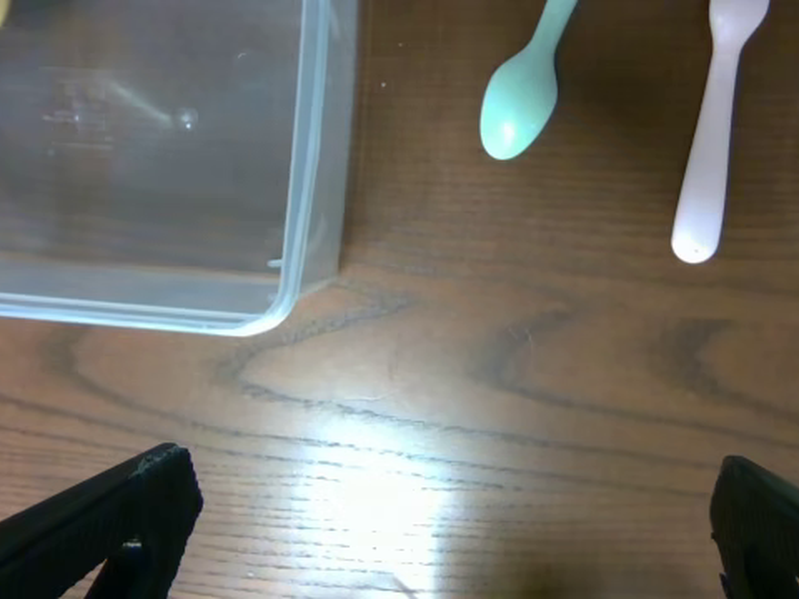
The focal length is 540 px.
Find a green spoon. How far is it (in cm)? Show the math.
Pixel: (523, 85)
Edges: (498, 70), (556, 84)
Size in pixels = sqrt((556 - 498)^2 + (84 - 70)^2) = 60 px
Physical size ≈ 2.9 cm
Depth = focal length * physical size / size in pixels = 540 * 2.9 / 60 = 26.1 cm
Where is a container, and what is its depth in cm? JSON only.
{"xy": [135, 127], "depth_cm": 28.1}
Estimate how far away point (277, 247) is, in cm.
28.1
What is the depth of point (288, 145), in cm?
27.6
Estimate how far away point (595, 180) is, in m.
0.267
